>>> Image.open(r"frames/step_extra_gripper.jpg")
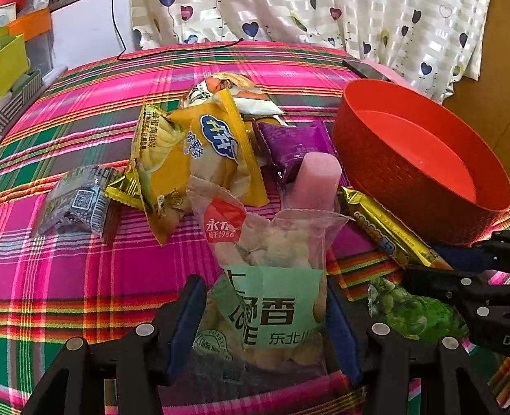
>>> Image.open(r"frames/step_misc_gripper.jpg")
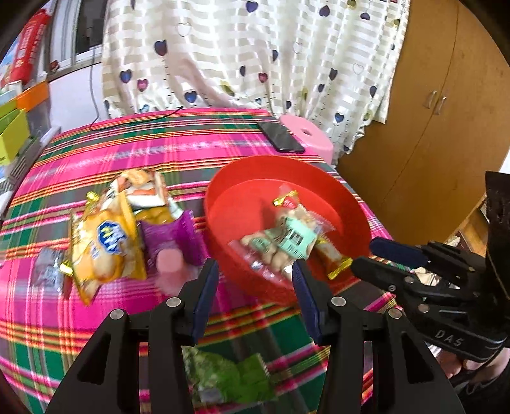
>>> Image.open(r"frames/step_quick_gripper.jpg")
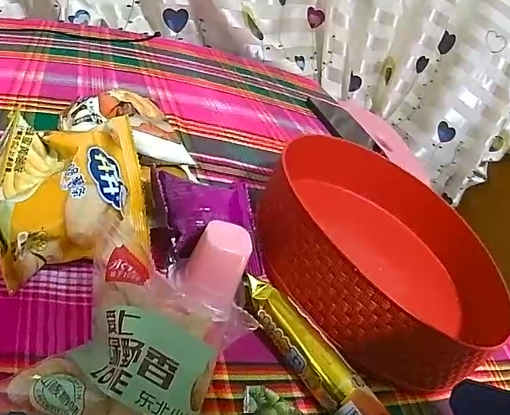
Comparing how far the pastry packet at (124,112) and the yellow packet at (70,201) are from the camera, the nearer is the yellow packet.
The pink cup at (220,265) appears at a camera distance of two hundred twenty-one millimetres.
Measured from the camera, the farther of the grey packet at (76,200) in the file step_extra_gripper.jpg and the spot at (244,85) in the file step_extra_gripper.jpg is the spot at (244,85) in the file step_extra_gripper.jpg.
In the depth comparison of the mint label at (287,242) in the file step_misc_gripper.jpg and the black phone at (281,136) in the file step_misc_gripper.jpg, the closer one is the mint label.
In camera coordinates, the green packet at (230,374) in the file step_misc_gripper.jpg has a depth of one hundred six millimetres.
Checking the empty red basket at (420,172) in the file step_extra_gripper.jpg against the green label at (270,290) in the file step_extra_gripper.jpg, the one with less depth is the green label.
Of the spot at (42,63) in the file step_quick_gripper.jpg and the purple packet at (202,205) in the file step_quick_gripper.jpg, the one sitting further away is the spot at (42,63) in the file step_quick_gripper.jpg.
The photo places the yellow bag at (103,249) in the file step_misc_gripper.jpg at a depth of one hundred fifty millimetres.
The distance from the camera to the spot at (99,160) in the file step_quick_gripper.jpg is two hundred eighteen millimetres.
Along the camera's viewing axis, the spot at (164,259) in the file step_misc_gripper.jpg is one hundred sixty-six millimetres out.
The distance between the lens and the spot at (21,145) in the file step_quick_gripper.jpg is two hundred nine millimetres.
